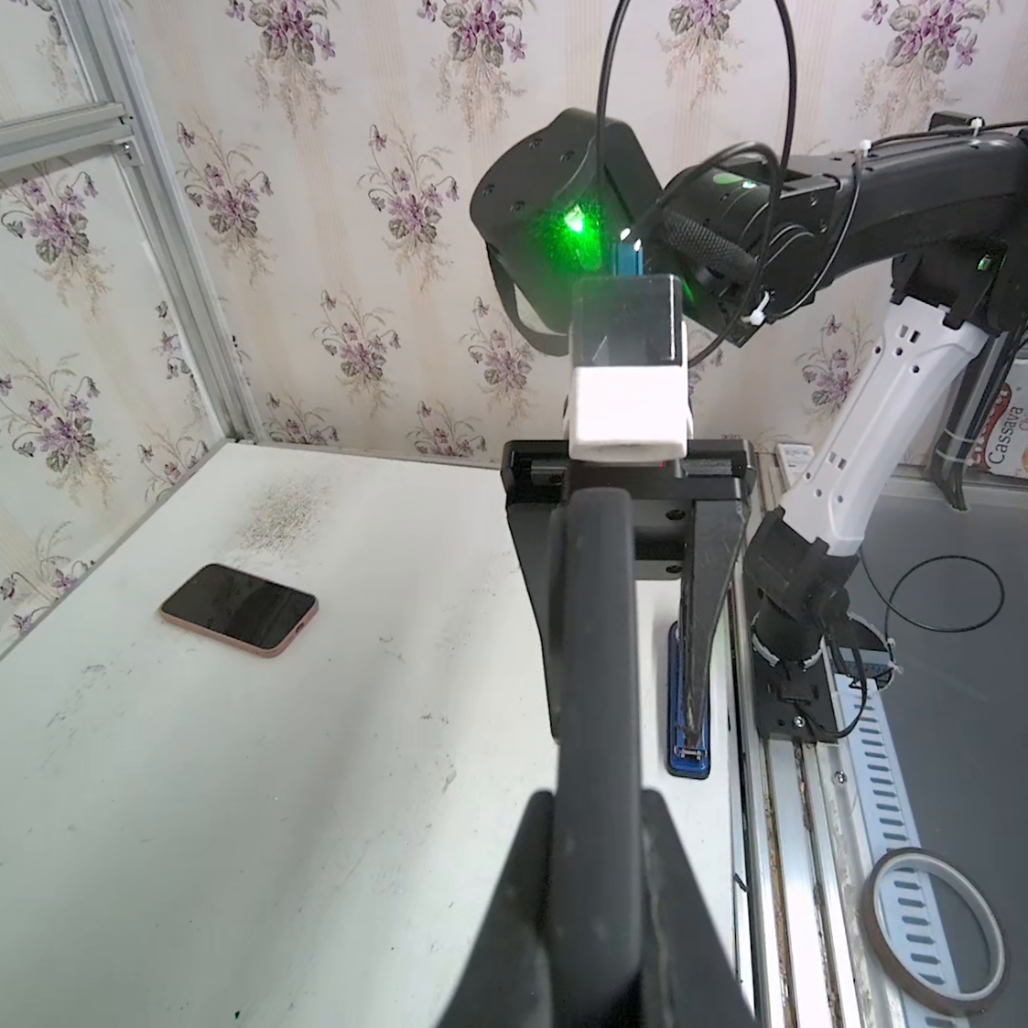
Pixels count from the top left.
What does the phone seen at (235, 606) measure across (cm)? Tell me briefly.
Roughly 7.2 centimeters.

